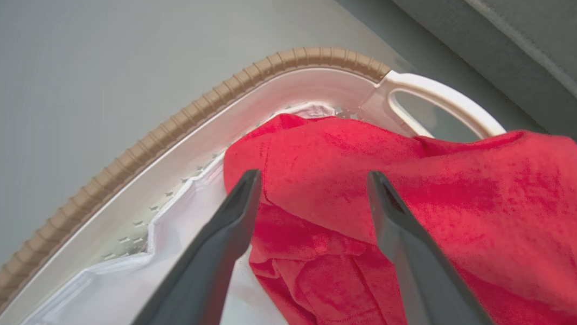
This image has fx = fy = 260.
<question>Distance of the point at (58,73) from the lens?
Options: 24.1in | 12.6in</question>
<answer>12.6in</answer>
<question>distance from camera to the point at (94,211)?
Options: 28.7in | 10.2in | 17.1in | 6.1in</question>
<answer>6.1in</answer>
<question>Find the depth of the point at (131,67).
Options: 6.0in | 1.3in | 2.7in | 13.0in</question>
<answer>13.0in</answer>
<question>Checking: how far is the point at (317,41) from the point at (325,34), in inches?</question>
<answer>0.6in</answer>
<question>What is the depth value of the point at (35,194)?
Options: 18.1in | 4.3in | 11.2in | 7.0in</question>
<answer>11.2in</answer>
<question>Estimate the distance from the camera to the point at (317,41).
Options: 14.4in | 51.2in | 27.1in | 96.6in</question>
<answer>14.4in</answer>
